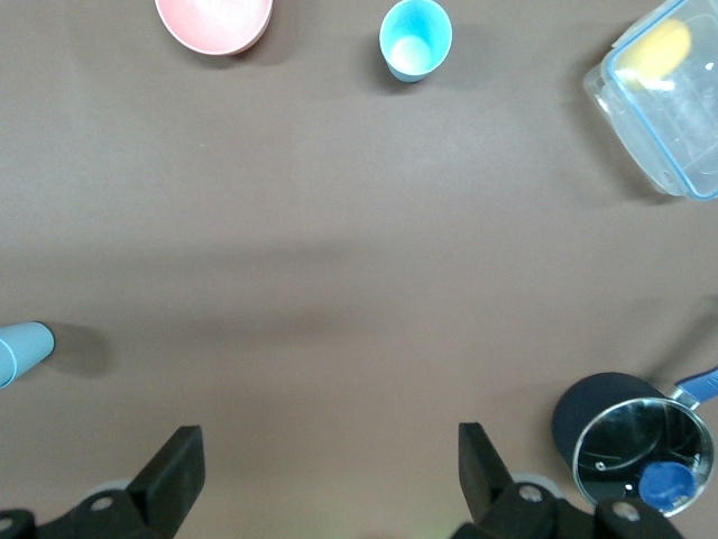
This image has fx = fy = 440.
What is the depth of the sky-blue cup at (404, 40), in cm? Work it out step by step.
Real size ≈ 8.4 cm
Edge pixels: (379, 40), (451, 40)
Size in the image = 451 - 379 = 72 px
Distance from the camera = focal length * real size / size in the image = 440 * 8.4 / 72 = 51.3 cm
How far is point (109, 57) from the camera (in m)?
0.560
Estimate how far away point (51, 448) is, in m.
0.673
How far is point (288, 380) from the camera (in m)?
0.633
